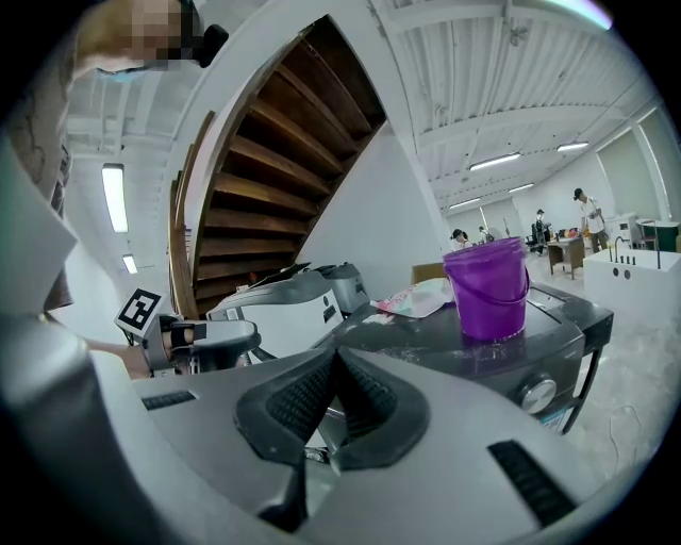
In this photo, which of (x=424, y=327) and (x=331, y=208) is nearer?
(x=424, y=327)

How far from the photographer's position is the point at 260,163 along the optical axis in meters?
0.945

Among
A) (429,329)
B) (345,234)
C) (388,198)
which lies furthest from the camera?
(345,234)

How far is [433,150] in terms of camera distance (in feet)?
6.477

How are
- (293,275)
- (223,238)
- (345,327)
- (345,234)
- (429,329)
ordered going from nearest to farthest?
(429,329)
(345,327)
(293,275)
(223,238)
(345,234)

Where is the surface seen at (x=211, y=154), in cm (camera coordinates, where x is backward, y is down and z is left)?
(-73.6, -75.4, 84.2)

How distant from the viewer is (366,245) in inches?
63.29

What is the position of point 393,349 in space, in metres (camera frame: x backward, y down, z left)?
(-0.311, 0.169, -0.112)

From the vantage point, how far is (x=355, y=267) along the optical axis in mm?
1523

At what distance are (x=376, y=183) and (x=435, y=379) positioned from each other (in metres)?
1.739

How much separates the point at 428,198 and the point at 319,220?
122.9cm

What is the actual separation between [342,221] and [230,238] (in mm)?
1136

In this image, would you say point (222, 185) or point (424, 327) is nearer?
point (424, 327)

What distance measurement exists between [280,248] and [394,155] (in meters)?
1.616

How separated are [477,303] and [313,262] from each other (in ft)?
5.903

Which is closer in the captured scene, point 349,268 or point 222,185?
point 222,185

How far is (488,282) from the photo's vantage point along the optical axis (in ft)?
0.672

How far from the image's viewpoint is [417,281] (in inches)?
39.61

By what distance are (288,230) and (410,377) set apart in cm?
178.1

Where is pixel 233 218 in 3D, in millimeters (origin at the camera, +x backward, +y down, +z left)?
(-1143, -425, 879)

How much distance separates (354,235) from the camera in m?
1.652

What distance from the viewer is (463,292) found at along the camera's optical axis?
0.244 metres

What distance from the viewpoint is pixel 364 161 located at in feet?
4.944
